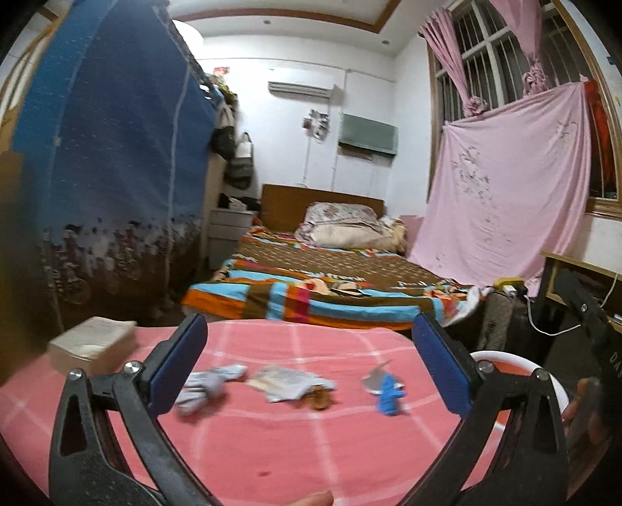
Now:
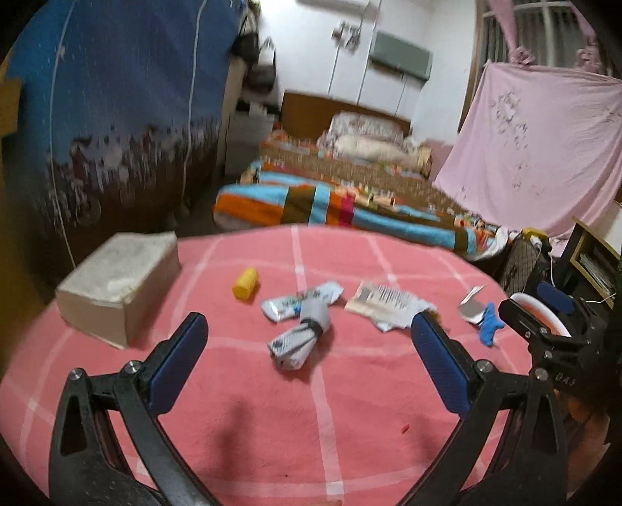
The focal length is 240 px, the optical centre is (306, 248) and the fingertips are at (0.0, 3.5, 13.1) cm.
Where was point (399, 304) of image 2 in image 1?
[290, 381]
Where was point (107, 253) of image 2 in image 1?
[86, 328]
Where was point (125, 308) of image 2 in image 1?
[92, 362]
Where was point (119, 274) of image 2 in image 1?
[92, 342]
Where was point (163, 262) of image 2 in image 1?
[124, 340]
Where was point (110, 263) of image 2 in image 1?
[87, 334]
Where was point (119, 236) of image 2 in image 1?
[96, 318]
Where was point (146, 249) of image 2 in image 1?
[113, 329]
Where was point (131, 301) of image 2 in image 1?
[97, 359]
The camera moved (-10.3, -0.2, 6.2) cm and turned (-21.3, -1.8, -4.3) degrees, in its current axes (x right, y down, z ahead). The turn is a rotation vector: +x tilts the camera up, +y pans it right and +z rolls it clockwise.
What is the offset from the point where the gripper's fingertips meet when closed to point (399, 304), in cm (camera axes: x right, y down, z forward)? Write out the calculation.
Same point in image 1: (290, 381)
Lens distortion: too large to triangulate
Depth ≈ 20.7 cm
Right of the camera ≈ 8.6 cm
Down from the camera ≈ 5.3 cm
Offset = (right, down, depth) − fingertips = (8.6, 5.3, 20.7) − (0.0, 3.5, 13.1) = (8.6, 1.8, 7.6) cm
Between the fingers? no
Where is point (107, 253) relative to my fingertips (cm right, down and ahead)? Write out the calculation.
Same point in image 1: (86, 328)
Lens distortion: too large to triangulate
Depth ≈ 17.9 cm
Right of the camera ≈ -20.0 cm
Down from the camera ≈ 0.6 cm
Offset = (right, down, depth) − fingertips = (-20.0, 0.6, 17.9) − (0.0, 3.5, 13.1) = (-20.0, -2.9, 4.8) cm
Between the fingers? no
